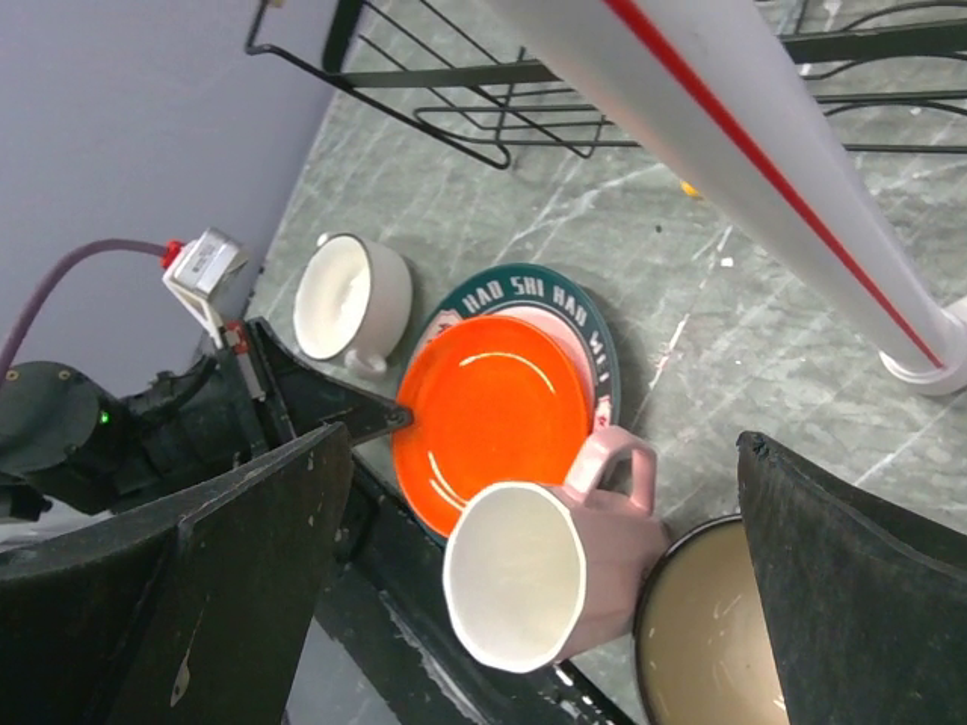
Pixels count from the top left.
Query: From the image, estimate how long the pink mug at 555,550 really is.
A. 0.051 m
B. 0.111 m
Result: B
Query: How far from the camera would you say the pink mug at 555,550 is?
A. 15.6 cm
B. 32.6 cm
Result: B
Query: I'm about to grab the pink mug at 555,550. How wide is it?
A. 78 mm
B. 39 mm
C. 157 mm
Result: A
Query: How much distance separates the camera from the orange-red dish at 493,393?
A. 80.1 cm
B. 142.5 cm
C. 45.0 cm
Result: C
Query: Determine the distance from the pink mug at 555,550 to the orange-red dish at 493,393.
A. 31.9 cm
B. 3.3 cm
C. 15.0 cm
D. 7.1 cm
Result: C
